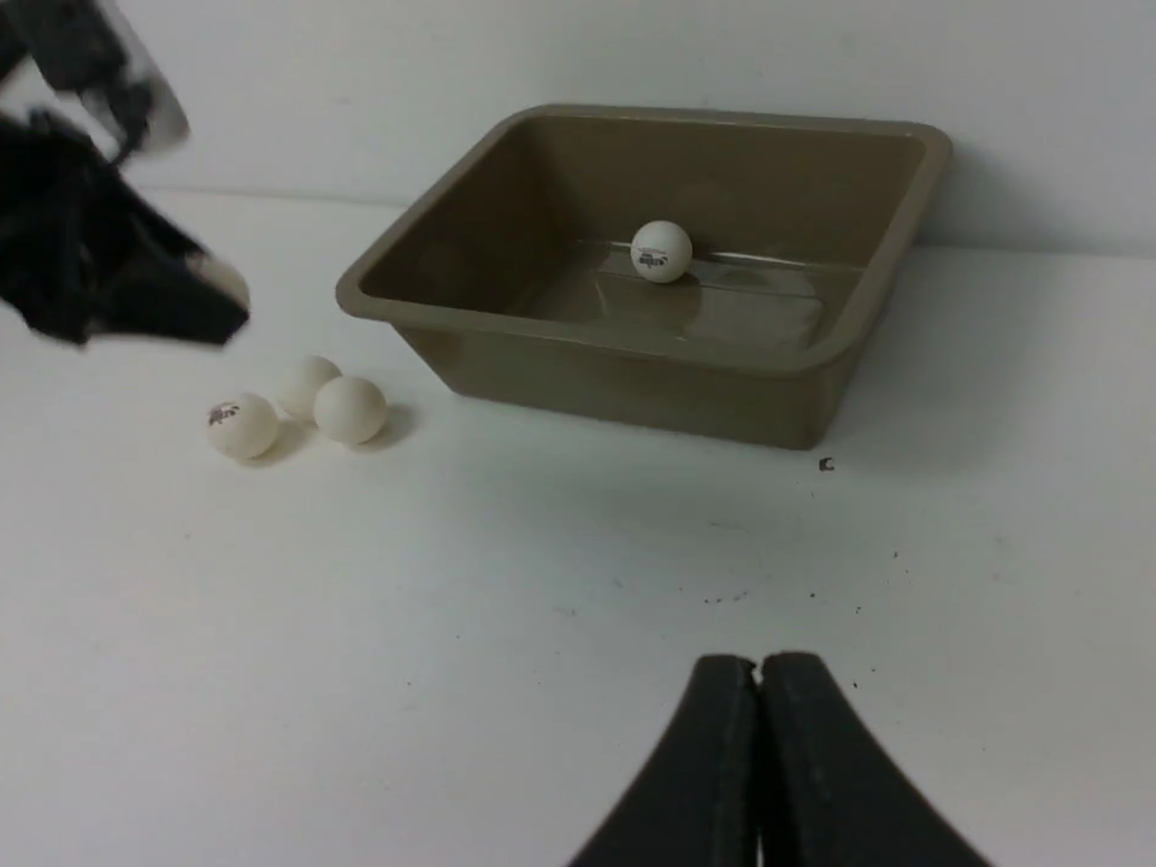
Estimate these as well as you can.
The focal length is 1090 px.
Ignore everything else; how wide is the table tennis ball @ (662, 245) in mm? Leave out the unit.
40

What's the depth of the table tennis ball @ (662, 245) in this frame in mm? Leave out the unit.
697

